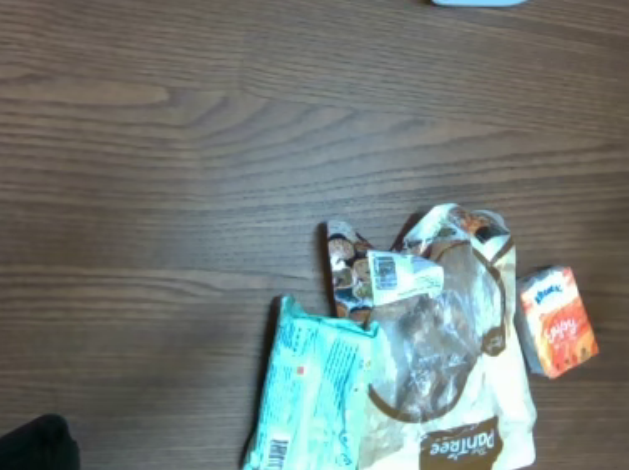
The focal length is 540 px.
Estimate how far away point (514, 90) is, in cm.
43.5
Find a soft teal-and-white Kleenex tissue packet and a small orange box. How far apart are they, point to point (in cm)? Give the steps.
Soft teal-and-white Kleenex tissue packet: pixel (311, 417), depth ≈ 36.3 cm
Small orange box: pixel (556, 332), depth ≈ 41.3 cm
Gap in the image plane ≈ 19.0 cm
Depth gap = 41.3 − 36.3 = 5.0 cm
Distance = √(gap in the image plane² + depth gap²) = √(19.0² + 5.0²) = 19.6 cm
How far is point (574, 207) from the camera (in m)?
0.449
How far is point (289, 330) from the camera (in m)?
0.353
